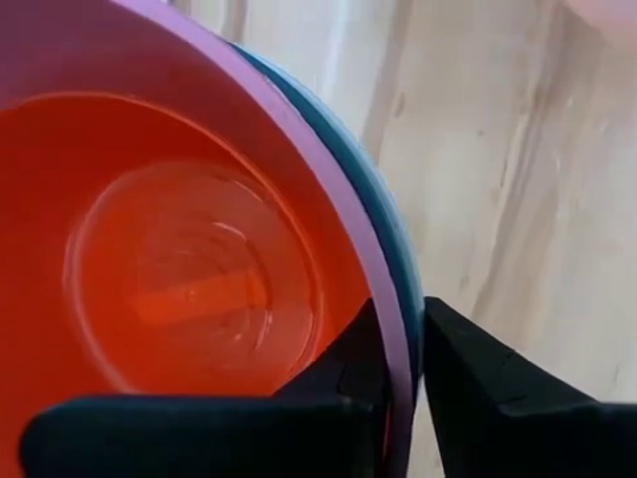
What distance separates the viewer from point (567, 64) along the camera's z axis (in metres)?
0.277

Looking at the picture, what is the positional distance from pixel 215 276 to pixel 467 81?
228 millimetres

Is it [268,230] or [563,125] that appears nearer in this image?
[268,230]

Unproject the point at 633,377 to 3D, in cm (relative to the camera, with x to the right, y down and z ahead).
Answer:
(21.9, 9.7, 27.5)

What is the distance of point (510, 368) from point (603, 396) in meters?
0.287

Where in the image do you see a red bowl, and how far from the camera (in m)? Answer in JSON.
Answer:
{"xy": [173, 266], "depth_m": 0.160}

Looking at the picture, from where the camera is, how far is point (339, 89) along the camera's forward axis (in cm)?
30.5

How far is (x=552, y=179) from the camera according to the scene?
0.281 m

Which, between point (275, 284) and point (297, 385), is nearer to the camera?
point (297, 385)

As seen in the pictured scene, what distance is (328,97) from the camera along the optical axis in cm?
30.6

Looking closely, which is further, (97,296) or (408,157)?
(408,157)

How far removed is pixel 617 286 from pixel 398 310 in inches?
10.91

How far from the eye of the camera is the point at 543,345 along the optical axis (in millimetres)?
285

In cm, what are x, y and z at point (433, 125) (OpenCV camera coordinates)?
(8.0, -7.9, 29.4)

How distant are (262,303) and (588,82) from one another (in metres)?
0.269

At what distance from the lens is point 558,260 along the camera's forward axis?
28.2 cm

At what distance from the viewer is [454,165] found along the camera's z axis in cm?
29.3

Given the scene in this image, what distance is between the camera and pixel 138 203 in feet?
0.514
